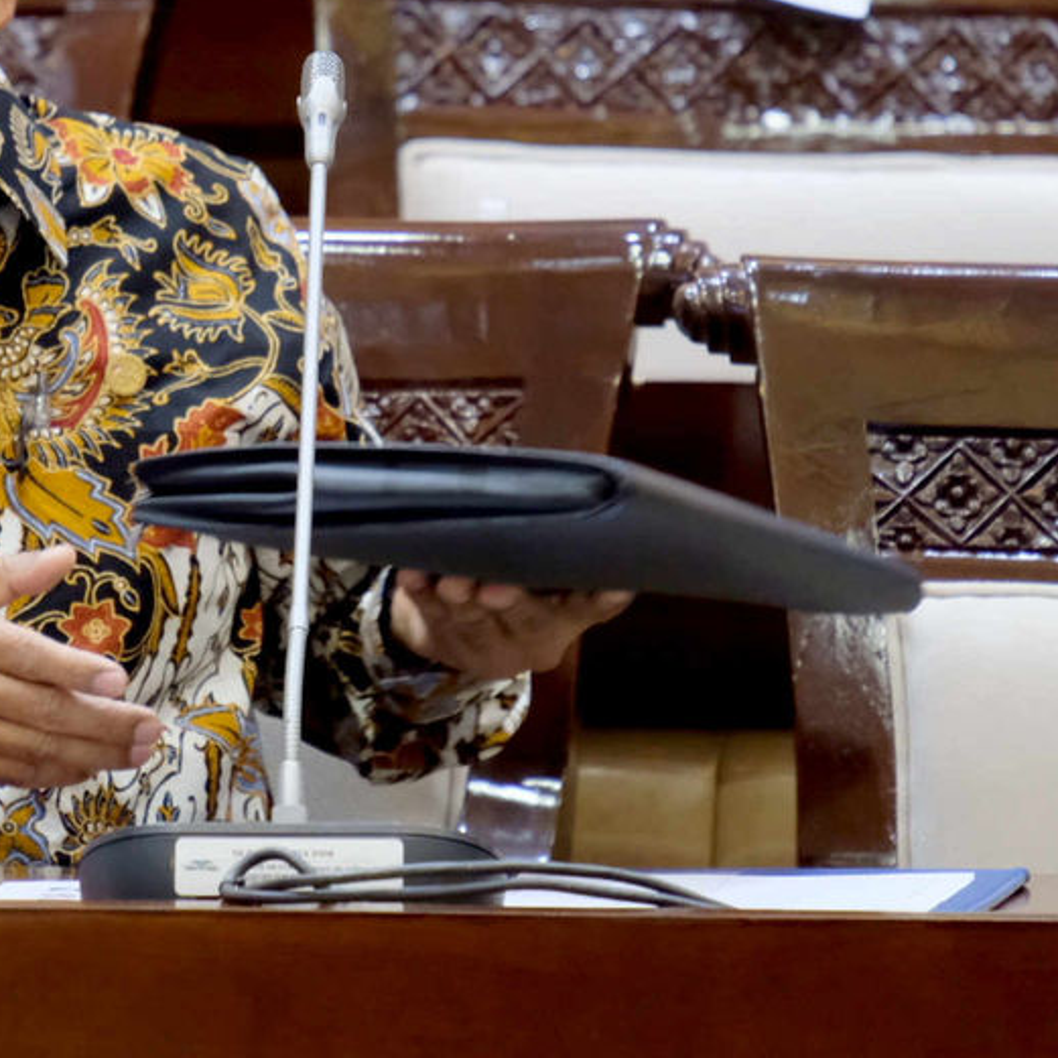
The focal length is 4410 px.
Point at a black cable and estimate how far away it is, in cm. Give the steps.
Position in the image: (445, 884)
Endpoints: (222, 884), (728, 904)
Size in pixels = √((728 − 222)² + (904 − 884)²) = 506 px
Real size ≈ 19.7 cm
Depth = focal length × real size / size in pixels = 4410 × 19.7 / 506 = 171.7 cm
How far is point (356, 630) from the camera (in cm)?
239.8
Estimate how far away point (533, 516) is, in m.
1.76
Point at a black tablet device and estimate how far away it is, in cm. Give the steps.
Position in the image: (522, 522)
Endpoints: (141, 476), (918, 581)
Size in pixels = √((918 − 141)² + (581 − 476)²) = 784 px
Real size ≈ 31.9 cm
Depth = focal length × real size / size in pixels = 4410 × 31.9 / 784 = 179.4 cm
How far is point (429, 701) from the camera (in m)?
2.38
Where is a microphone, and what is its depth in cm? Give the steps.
Position in the image: (291, 821)
Endpoints: (218, 894), (336, 59)
Size in pixels = √((336 − 218)² + (894 − 59)²) = 843 px
Real size ≈ 34.1 cm
Depth = focal length × real size / size in pixels = 4410 × 34.1 / 843 = 178.4 cm
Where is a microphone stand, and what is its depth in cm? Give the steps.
Position in the image: (311, 392)
Endpoints: (285, 819), (325, 49)
Size in pixels = √((325 − 285)² + (819 − 49)²) = 771 px
Real size ≈ 36.1 cm
Depth = focal length × real size / size in pixels = 4410 × 36.1 / 771 = 206.5 cm
